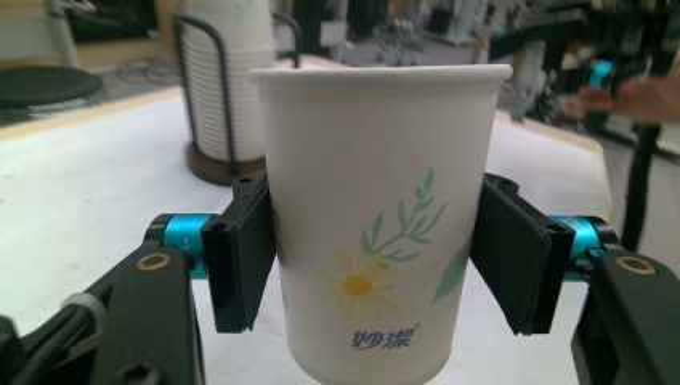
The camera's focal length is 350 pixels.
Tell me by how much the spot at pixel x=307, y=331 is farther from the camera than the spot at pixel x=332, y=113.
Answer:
26 mm
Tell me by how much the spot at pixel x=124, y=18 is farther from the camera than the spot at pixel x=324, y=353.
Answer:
2158 mm
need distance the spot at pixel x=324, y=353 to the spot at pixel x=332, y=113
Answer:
62 mm
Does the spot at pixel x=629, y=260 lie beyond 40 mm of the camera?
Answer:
yes
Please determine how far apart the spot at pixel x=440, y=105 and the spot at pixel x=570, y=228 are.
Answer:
37 mm
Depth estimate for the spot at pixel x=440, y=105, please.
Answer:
66 mm
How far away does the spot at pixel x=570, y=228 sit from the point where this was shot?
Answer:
70 mm
